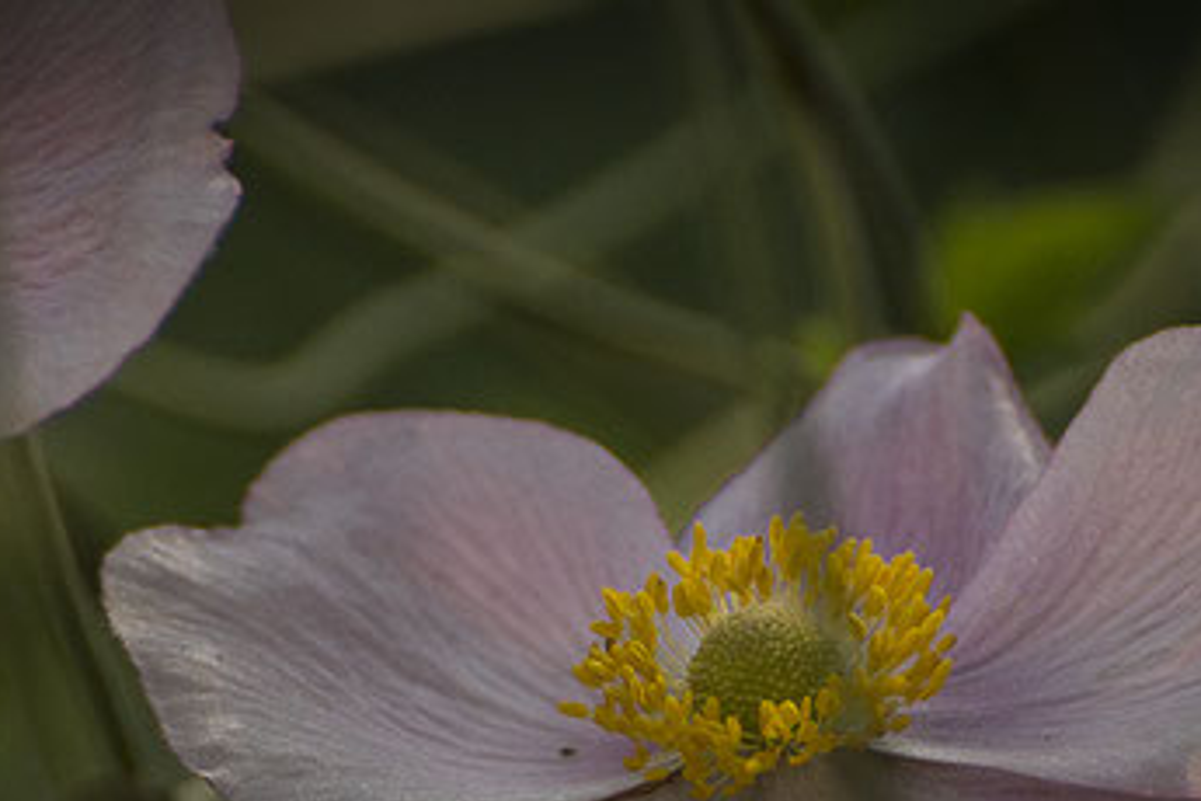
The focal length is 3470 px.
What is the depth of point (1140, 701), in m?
0.156
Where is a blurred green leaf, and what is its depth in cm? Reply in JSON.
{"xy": [1039, 259], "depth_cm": 21.3}
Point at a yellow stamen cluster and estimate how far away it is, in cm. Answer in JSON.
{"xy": [764, 656], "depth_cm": 17.1}
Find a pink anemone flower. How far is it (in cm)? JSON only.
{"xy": [816, 715], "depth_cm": 16.9}
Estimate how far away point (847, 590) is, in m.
0.168
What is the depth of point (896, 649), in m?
0.165
